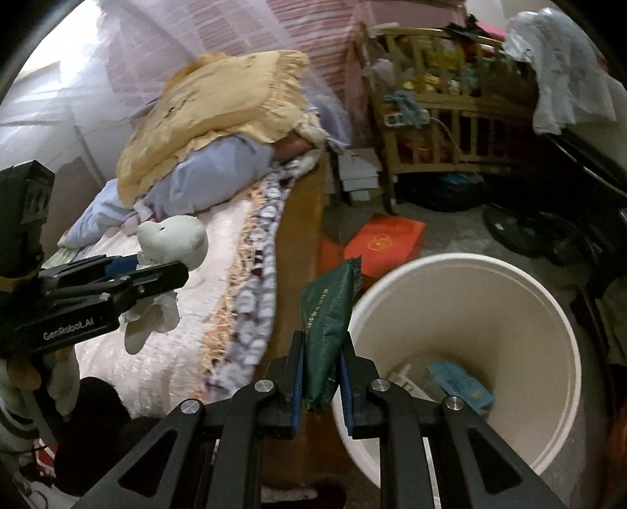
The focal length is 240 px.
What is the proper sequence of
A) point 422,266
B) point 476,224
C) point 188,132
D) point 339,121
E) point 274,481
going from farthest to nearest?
point 476,224 > point 339,121 > point 188,132 > point 422,266 > point 274,481

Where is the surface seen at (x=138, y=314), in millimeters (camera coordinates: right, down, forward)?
(-123, 26, 134)

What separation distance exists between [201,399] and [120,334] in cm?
26.2

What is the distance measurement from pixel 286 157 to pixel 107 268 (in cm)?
43.2

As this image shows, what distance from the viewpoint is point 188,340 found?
25.8 centimetres

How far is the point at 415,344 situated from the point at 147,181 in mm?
789

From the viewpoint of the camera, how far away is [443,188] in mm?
894

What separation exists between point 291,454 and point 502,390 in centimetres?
33.2

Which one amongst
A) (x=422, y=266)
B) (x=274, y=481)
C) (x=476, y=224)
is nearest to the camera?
(x=274, y=481)

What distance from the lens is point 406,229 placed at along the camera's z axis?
0.809 meters

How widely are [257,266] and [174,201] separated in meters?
0.335

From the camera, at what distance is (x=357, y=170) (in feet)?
3.365

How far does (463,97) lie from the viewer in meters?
0.592

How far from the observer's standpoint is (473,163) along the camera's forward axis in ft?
2.614

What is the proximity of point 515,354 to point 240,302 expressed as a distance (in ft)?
1.225

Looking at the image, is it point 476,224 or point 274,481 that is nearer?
point 274,481

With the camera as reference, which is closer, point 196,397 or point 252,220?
point 196,397

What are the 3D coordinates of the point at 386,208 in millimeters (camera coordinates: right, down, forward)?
(338, -327, 1074)

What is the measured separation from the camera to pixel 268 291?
0.883ft

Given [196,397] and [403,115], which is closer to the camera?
[196,397]

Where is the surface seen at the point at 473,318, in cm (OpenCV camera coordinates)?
(22.4, 5.8, 28.7)

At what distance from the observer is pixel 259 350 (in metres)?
0.222

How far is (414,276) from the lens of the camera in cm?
25.6
